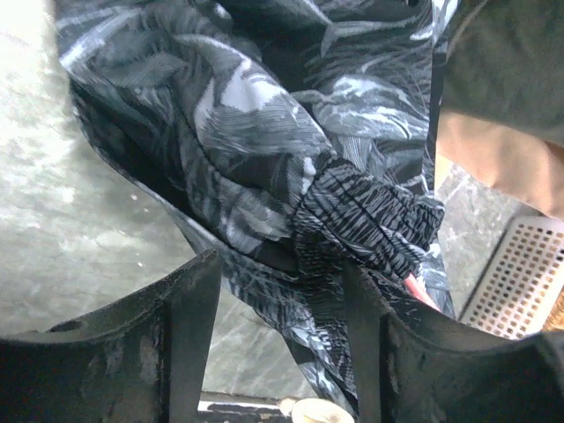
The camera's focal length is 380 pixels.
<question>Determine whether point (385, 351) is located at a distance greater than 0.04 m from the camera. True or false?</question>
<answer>true</answer>
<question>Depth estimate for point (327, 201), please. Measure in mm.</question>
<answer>125 mm</answer>
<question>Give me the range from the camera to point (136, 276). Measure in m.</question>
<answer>0.244 m</answer>
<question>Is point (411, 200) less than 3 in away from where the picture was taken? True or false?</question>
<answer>false</answer>
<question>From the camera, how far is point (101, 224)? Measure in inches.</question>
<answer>8.7 in</answer>
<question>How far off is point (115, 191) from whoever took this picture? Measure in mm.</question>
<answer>221 mm</answer>
